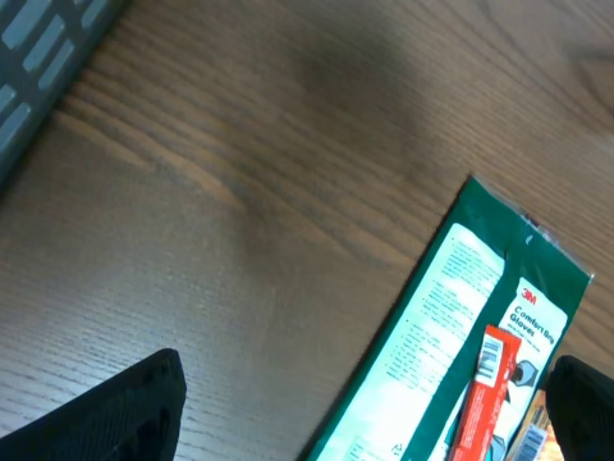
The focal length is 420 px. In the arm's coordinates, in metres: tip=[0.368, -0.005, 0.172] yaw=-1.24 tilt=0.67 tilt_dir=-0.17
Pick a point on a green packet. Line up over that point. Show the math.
Green packet: at (495, 277)
Going straight down, the gripper lands at: (263, 316)
Error right in the picture ≈ 0.166 m
Error up in the picture ≈ 0.028 m
Picture right, in the arm's axes = (cos(yaw), sin(yaw)) = (cos(-1.24), sin(-1.24)) = (0.325, -0.946)
Picture up, in the arm's axes = (-sin(yaw), cos(yaw)) = (0.946, 0.325)
Move = error right * picture right + error up * picture up = 0.166 * (0.325, -0.946) + 0.028 * (0.946, 0.325) = (0.080, -0.148) m
New position = tip + move = (0.368, -0.005) + (0.080, -0.148) = (0.448, -0.153) m
Distance to move = sqrt(0.080^2 + (-0.148)^2) = 0.168 m
Lined up to begin with (within 0.02 m)? 0.168 >= 0.02, so no
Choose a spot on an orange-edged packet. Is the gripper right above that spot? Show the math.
Orange-edged packet: at (500, 343)
Going straight down, the gripper lands at: (263, 316)
Error right in the picture ≈ 0.167 m
Error up in the picture ≈ -0.020 m
Picture right, in the arm's axes = (cos(yaw), sin(yaw)) = (cos(-1.24), sin(-1.24)) = (0.325, -0.946)
Picture up, in the arm's axes = (-sin(yaw), cos(yaw)) = (0.946, 0.325)
Move = error right * picture right + error up * picture up = 0.167 * (0.325, -0.946) + (-0.020) * (0.946, 0.325) = (0.035, -0.164) m
New position = tip + move = (0.368, -0.005) + (0.035, -0.164) = (0.403, -0.169) m
Distance to move = sqrt(0.035^2 + (-0.164)^2) = 0.168 m
Lined up (within 0.02 m)? 0.168 >= 0.02, so no
